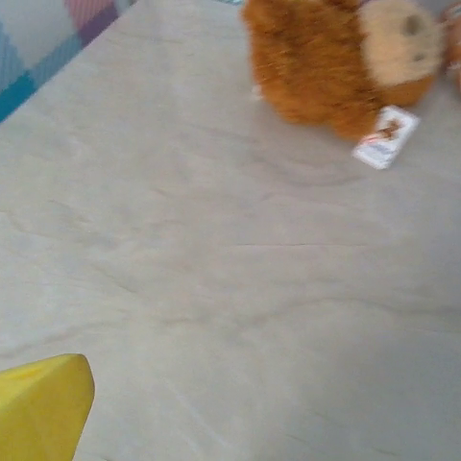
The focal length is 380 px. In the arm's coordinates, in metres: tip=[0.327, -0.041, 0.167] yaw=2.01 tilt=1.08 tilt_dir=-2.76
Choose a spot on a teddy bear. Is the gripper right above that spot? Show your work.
Teddy bear: at (333, 61)
Where the gripper would land: (254, 446)
Offset right in the image ≈ 0.052 m
Offset up in the image ≈ 0.264 m
Image right, in the arm's axes = (cos(yaw), sin(yaw)) = (cos(2.01), sin(2.01)) = (-0.425, 0.905)
Image up, in the arm's axes = (-sin(yaw), cos(yaw)) = (-0.905, -0.425)
Move = offset right · image right + offset up · image up = 0.052 · (-0.425, 0.905) + 0.264 · (-0.905, -0.425) = (-0.261, -0.065) m
Target = tip + move = (0.327, -0.041) + (-0.261, -0.065) = (0.066, -0.106) m
Length of the move = √((-0.261)² + (-0.065)²) = 0.269 m
Lined up (within 0.02 m)? 0.269 ≥ 0.02, so no
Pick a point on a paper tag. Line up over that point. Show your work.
Paper tag: at (377, 149)
Where the gripper would land: (254, 446)
Offset right in the image ≈ 0.102 m
Offset up in the image ≈ 0.232 m
Image right, in the arm's axes = (cos(yaw), sin(yaw)) = (cos(2.01), sin(2.01)) = (-0.425, 0.905)
Image up, in the arm's axes = (-sin(yaw), cos(yaw)) = (-0.905, -0.425)
Move = offset right · image right + offset up · image up = 0.102 · (-0.425, 0.905) + 0.232 · (-0.905, -0.425) = (-0.253, -0.006) m
Target = tip + move = (0.327, -0.041) + (-0.253, -0.006) = (0.074, -0.047) m
Length of the move = √((-0.253)² + (-0.006)²) = 0.253 m
Lined up already (within 0.02 m)? 0.253 ≥ 0.02, so no
